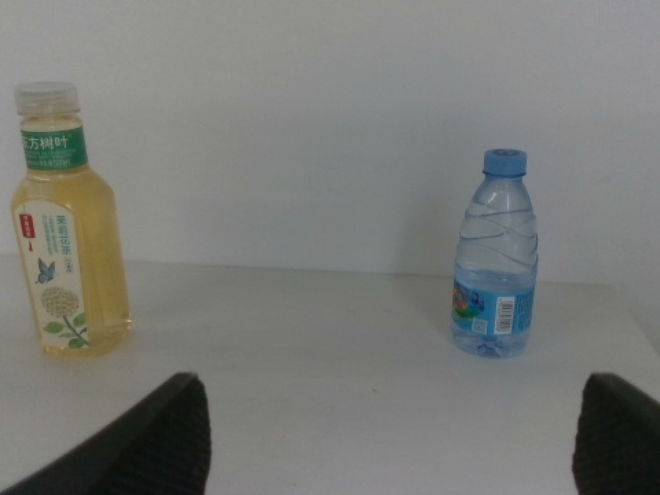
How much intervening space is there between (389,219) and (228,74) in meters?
0.213

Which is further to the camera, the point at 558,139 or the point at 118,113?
the point at 118,113

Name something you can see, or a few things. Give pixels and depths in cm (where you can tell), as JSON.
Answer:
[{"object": "tea bottle", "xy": [62, 235], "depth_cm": 45.7}, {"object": "water bottle", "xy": [495, 261]}]

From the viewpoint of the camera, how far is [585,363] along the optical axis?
49.0 centimetres

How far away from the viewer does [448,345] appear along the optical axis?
520 millimetres

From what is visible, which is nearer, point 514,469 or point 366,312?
point 514,469

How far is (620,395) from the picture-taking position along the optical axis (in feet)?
0.329

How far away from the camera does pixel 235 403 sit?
446 mm

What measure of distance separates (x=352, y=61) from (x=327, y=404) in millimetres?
321

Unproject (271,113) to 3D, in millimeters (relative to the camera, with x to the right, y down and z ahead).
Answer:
(-57, -132, 617)

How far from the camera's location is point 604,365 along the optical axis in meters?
0.487

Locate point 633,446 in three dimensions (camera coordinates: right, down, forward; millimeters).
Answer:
(46, 30, 94)

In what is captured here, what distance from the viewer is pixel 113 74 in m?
0.626

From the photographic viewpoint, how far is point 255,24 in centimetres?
58.6

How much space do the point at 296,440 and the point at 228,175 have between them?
0.326 metres

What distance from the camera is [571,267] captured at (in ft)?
2.080

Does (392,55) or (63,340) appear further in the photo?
(392,55)

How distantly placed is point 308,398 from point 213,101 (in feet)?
1.051
